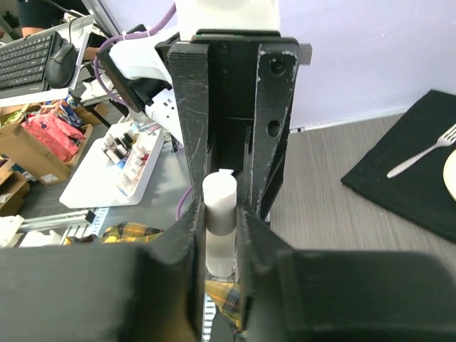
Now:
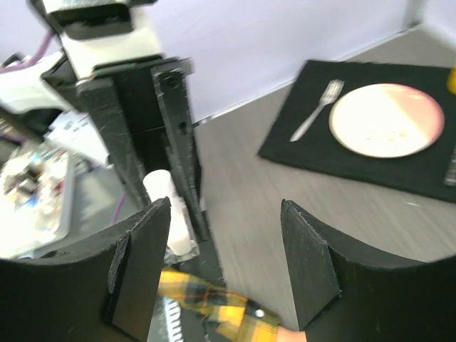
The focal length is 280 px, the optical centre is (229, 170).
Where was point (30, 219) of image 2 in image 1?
[115, 179]
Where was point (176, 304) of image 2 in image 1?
[213, 305]
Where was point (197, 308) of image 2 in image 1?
[232, 317]
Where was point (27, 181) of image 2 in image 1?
[123, 145]
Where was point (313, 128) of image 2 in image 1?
[419, 169]
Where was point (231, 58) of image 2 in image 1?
[342, 72]
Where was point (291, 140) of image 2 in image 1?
[388, 175]
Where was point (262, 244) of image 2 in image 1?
hidden
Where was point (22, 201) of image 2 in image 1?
[115, 161]
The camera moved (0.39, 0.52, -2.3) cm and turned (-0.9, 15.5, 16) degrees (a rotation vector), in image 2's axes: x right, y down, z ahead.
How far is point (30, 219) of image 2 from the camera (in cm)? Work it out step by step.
Same point in image 1: (115, 179)
Lens distortion: small
Without the rotation = (115, 179) rotated by (0.9, -15.5, -16) degrees = (22, 224)
Disparity in x = 22 - 30 = -8 px, too small to triangulate
Estimated depth ≈ 70.7 cm
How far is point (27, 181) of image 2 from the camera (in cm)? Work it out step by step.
Same point in image 1: (123, 145)
Lens distortion: small
Without the rotation = (123, 145) rotated by (0.9, -15.5, -16) degrees = (21, 183)
Disparity in x = 21 - 27 = -6 px, too small to triangulate
Estimated depth ≈ 75.4 cm
